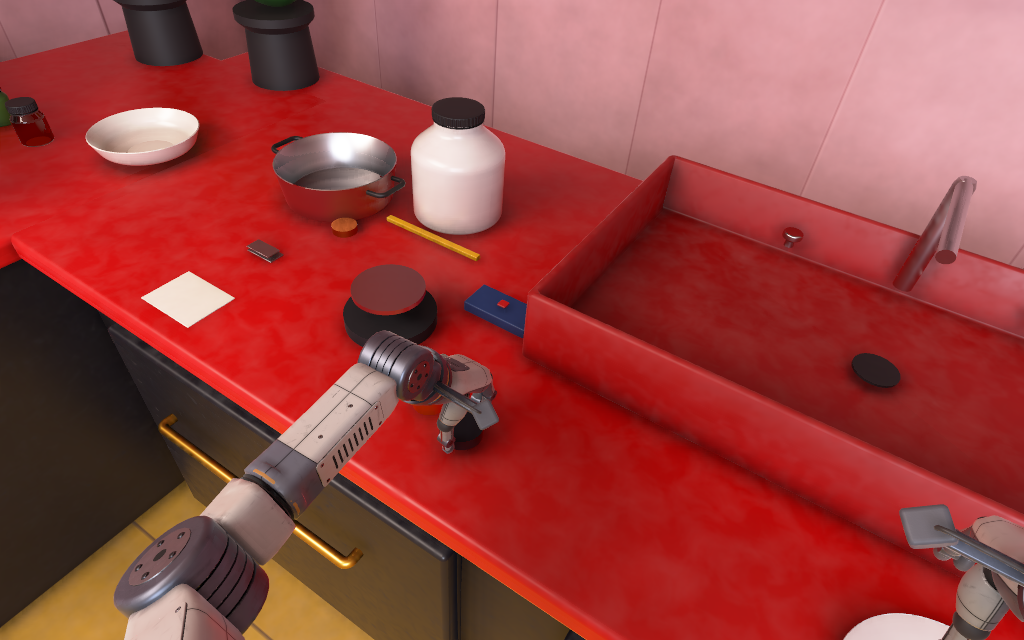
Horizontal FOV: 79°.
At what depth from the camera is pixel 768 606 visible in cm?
70.5

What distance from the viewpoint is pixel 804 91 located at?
1527 millimetres

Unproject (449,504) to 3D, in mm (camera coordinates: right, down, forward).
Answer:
(-78, 231, 776)

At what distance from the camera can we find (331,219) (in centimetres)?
120.6

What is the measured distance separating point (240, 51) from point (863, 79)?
2294mm

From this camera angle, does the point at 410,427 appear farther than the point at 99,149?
No

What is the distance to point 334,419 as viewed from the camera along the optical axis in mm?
563

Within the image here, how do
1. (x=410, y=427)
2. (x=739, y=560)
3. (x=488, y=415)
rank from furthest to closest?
(x=410, y=427), (x=739, y=560), (x=488, y=415)

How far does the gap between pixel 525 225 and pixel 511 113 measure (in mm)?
931

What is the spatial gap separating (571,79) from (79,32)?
5.330 feet

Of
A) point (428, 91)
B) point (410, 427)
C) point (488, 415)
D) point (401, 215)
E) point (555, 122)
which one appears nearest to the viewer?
point (488, 415)

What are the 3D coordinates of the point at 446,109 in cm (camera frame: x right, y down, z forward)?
(-11.8, -37.9, 111.6)

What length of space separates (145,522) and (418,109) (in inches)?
52.78

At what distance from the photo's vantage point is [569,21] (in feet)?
5.777

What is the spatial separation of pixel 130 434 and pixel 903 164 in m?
2.018

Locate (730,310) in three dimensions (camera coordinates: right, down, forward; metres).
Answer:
(0.376, -0.016, 1.067)

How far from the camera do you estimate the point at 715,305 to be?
1.075 m

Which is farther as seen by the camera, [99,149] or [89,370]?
[89,370]

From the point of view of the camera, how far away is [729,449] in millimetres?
836

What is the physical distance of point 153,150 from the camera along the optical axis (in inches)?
49.98

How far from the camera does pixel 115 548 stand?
1635mm

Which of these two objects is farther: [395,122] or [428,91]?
[428,91]

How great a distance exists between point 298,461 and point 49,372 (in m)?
1.120
